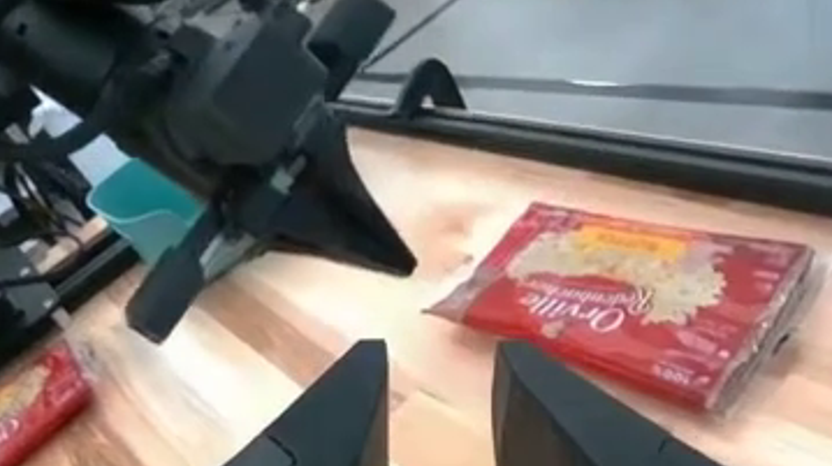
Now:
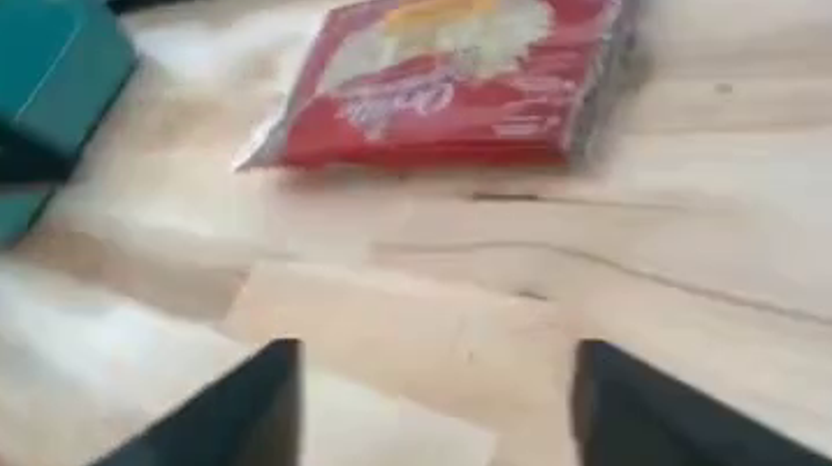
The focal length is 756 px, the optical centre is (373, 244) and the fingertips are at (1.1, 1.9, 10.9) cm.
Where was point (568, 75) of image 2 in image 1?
[726, 345]
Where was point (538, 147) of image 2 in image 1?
[684, 394]
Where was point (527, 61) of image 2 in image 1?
[693, 319]
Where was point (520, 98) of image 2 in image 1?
[680, 349]
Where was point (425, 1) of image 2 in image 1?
[617, 231]
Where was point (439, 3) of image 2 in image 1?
[628, 238]
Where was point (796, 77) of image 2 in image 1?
out of view
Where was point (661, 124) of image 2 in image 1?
[792, 414]
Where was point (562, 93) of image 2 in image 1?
[716, 358]
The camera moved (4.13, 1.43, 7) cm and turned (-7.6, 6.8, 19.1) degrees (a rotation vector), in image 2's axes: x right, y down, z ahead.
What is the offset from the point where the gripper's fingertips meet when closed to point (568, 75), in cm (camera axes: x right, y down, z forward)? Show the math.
In image 1: (726, 345)
Lens distortion: small
With the camera's turn undone = (726, 345) rotated by (7.6, -6.8, -19.1) degrees = (620, 143)
Disparity in y = 143 - 75 = 68 px
Pixels from centre = 143 - 244 = -101 px
Depth = (focal length · move down - pixels from centre · move ahead) / disparity = (756 · 1.43 - (-101) · 7) / 68 = (1081.08 - (-707)) / 68 = 1788.08 / 68 = 26.3 cm
Right of the camera = (x - centre x) · depth / focal length = (568 - 373) · 26.3 / 756 = 6.8 cm
Down from the camera = (y - centre y) · depth / focal length = (75 - 244) · 26.3 / 756 = -5.9 cm
From the fingertips = (right, down, depth) - fingertips = (6.8, -5.9, 26.3) - (1.1, 1.9, 10.9) = (5.7, -7.8, 15.4) cm
Between the fingers? no
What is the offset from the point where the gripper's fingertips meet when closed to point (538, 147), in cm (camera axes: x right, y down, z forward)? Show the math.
In image 1: (684, 394)
Lens distortion: small
With the camera's turn undone = (684, 394) rotated by (7.6, -6.8, -19.1) degrees = (597, 200)
Disparity in x = 597 - 538 = 59 px
Pixels from centre = 597 - 373 = 224 px
Depth = (focal length · move right - pixels from centre · move ahead) / disparity = (756 · 4.13 - 224 · 7) / 59 = (3122.28 - 1568) / 59 = 1554.28 / 59 = 26.3 cm
Right of the camera = (x - centre x) · depth / focal length = (538 - 373) · 26.3 / 756 = 5.7 cm
Down from the camera = (y - centre y) · depth / focal length = (147 - 244) · 26.3 / 756 = -3.4 cm
From the fingertips = (right, down, depth) - fingertips = (5.7, -3.4, 26.3) - (1.1, 1.9, 10.9) = (4.6, -5.3, 15.4) cm
Between the fingers? no
